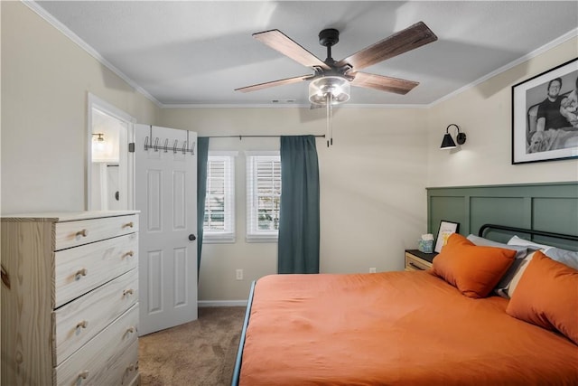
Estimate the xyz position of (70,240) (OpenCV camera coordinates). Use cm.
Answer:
(-111, 24, 139)

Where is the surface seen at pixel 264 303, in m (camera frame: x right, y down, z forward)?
(-0.17, 0.76, 1.89)

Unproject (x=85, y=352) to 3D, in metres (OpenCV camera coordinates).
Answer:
(-1.11, 0.87, 1.49)

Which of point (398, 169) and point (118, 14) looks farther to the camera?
point (398, 169)

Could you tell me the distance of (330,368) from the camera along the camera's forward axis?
1.20 meters

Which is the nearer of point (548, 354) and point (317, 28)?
point (548, 354)

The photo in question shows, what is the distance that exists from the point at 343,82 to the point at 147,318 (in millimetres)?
2961

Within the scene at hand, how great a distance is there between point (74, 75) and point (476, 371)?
3.09 metres

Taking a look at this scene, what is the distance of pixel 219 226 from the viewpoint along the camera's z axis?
3674mm

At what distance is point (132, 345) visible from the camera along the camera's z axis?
6.51 feet

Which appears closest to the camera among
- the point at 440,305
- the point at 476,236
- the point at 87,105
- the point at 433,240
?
the point at 440,305

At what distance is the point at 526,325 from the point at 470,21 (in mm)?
1976

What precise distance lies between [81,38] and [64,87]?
429mm

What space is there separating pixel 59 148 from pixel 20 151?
311mm

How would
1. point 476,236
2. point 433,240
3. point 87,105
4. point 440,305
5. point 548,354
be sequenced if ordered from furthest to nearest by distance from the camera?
point 433,240 → point 476,236 → point 87,105 → point 440,305 → point 548,354

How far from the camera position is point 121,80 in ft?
8.93

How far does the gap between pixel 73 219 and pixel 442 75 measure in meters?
3.31

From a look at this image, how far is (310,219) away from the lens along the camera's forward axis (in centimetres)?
358

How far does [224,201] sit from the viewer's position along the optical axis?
3672mm

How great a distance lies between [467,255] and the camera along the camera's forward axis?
213 centimetres

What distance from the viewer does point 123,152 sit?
2.88 metres

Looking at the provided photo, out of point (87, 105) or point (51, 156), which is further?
point (87, 105)

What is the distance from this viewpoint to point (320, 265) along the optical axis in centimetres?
367
